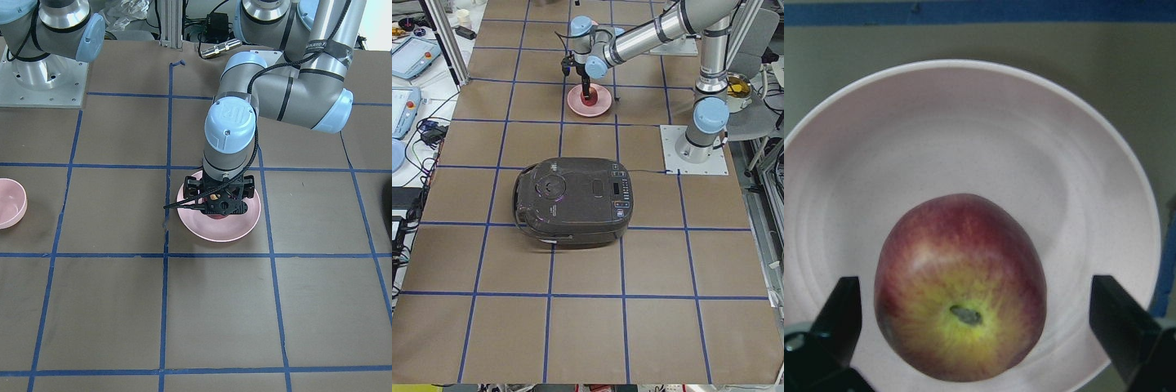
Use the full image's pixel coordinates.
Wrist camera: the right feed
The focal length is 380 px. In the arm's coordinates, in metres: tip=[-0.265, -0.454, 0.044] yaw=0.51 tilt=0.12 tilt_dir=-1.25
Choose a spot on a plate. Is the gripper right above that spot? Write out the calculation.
Plate: pixel (925, 139)
Spot straight below the gripper: (974, 287)
Offset right in the picture ≈ -0.023 m
Offset up in the picture ≈ 0.054 m
Picture right, in the arm's axes = (cos(yaw), sin(yaw)) = (cos(0.51), sin(0.51)) = (0.873, 0.488)
Picture up, in the arm's axes = (-sin(yaw), cos(yaw)) = (-0.488, 0.873)
Move = offset right × picture right + offset up × picture up = -0.023 × (0.873, 0.488) + 0.054 × (-0.488, 0.873) = (-0.046, 0.036) m
Goal = tip + move = (-0.265, -0.454) + (-0.046, 0.036) = (-0.311, -0.418) m
Distance to move = √((-0.046)² + 0.036²) = 0.058 m
Lined up (within 0.02 m)? 0.058 ≥ 0.02, so no
